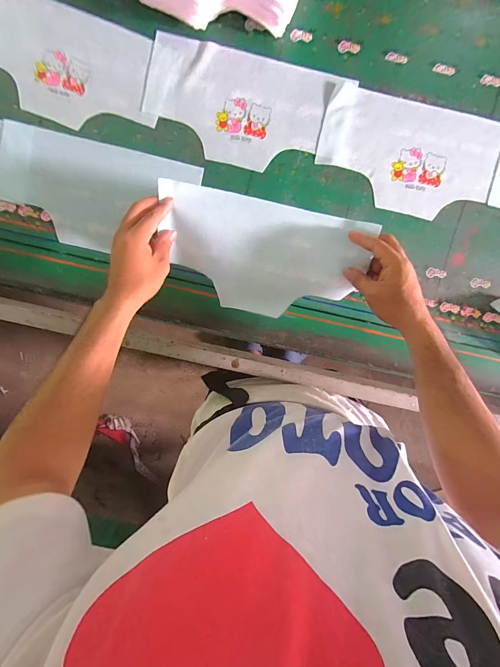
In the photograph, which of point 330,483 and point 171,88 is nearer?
point 330,483

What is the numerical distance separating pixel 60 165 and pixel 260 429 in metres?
0.520

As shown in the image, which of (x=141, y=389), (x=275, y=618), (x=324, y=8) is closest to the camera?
(x=275, y=618)

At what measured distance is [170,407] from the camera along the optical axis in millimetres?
1519

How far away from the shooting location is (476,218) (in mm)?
498

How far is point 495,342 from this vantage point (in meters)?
0.526

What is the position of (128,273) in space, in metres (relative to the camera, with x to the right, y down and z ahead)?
(-0.160, -0.079, 0.403)

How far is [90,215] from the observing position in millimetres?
507

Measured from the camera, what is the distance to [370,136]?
0.493 metres

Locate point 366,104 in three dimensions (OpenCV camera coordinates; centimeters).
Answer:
(18.4, -36.2, 48.4)

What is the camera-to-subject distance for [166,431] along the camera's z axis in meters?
1.537

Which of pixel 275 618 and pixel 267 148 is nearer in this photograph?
pixel 275 618

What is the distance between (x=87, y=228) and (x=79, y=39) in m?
0.295

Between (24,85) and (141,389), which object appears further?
(141,389)

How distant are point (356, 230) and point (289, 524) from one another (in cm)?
39.8

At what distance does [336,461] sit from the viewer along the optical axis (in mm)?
309

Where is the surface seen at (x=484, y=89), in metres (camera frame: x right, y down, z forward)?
(0.376, -0.391, 0.491)

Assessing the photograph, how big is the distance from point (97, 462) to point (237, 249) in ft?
4.962

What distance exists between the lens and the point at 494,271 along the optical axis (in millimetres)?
510

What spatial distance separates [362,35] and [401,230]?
30.8 centimetres

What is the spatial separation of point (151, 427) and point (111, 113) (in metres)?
1.361

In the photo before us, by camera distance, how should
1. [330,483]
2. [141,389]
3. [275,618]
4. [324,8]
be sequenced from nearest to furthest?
[275,618] < [330,483] < [324,8] < [141,389]

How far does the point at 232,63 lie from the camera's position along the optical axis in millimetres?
488
